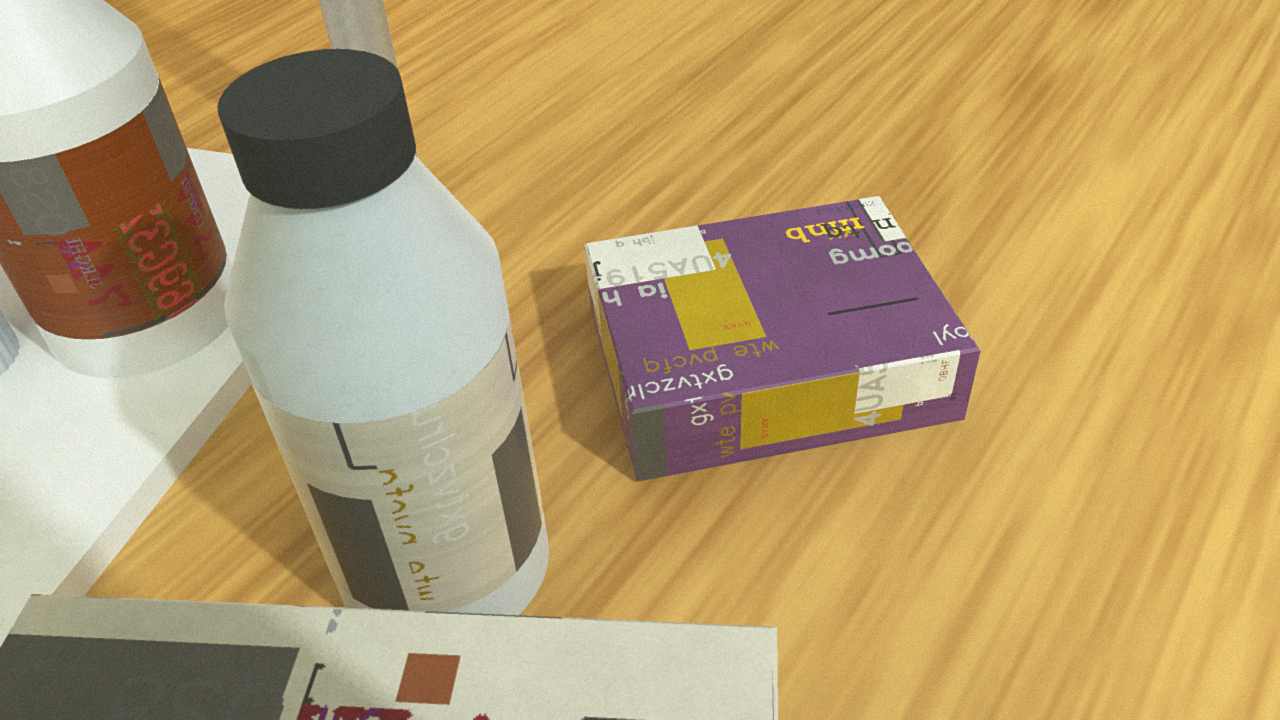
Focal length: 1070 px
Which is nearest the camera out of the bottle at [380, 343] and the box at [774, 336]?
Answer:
the bottle
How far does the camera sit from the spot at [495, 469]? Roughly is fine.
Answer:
roughly 219 millimeters
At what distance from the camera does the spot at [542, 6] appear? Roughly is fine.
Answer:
roughly 490 millimeters
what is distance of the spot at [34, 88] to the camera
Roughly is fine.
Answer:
roughly 249 millimeters
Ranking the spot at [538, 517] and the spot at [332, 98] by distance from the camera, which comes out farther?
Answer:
the spot at [538, 517]
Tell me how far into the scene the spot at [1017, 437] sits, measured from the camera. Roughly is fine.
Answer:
roughly 285 millimeters
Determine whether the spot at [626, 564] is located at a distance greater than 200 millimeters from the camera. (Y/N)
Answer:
Y
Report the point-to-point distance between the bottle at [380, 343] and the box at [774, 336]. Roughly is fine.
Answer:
roughly 124 millimeters
